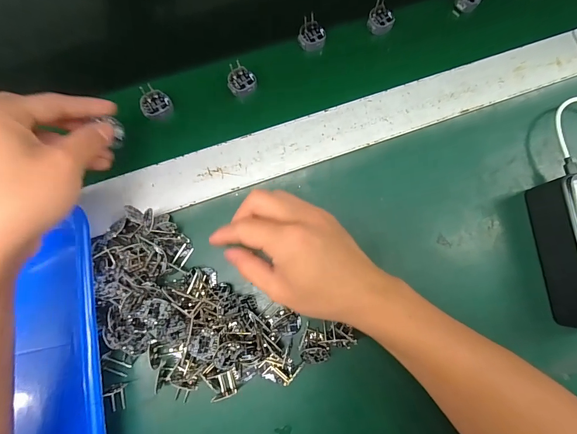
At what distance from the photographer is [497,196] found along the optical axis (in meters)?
0.31

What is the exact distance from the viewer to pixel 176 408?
29.0cm

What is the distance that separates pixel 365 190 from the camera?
314mm

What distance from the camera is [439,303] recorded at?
0.29 meters

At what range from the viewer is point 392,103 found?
1.073ft

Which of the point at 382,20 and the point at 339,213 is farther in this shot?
the point at 382,20

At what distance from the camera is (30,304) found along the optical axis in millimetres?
309

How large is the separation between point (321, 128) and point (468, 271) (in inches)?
7.73

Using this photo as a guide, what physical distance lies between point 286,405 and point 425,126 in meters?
0.29

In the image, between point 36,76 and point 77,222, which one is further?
point 36,76

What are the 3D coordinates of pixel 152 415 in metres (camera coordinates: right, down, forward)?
(-0.113, 0.168, 0.290)

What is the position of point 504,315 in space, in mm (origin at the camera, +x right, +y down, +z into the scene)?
(198, 89, 288)

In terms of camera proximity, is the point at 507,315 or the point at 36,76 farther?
the point at 36,76

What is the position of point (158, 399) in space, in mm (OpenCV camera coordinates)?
(-109, 155, 292)

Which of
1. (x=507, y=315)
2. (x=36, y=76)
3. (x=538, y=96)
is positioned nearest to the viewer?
(x=507, y=315)

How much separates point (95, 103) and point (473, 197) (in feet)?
1.12

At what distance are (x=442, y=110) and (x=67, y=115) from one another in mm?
328

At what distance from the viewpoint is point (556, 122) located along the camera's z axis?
0.30 meters

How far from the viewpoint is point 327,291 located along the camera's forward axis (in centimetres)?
23.1

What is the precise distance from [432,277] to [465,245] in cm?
4.5

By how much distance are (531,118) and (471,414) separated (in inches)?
11.13

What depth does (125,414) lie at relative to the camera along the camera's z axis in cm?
29.3

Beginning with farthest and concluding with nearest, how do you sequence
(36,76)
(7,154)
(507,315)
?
(36,76) → (507,315) → (7,154)
